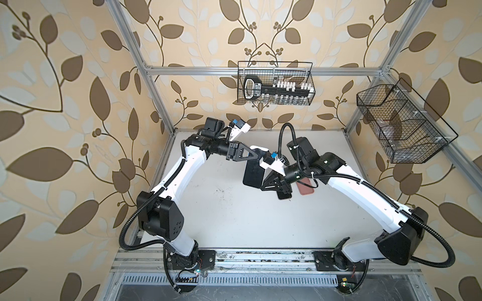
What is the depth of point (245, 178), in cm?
66.0
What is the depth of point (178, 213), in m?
0.47
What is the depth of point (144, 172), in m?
0.97
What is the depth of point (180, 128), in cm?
126.8
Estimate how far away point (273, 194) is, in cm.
94.0
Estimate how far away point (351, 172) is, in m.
0.50
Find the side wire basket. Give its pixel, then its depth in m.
(385, 108), 0.879 m
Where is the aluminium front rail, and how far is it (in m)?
(291, 264), 0.748 m
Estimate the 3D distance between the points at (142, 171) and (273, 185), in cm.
70.1
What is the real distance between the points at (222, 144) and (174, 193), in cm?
24.5
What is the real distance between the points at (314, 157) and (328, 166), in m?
0.07
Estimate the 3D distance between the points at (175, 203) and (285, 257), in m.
0.55
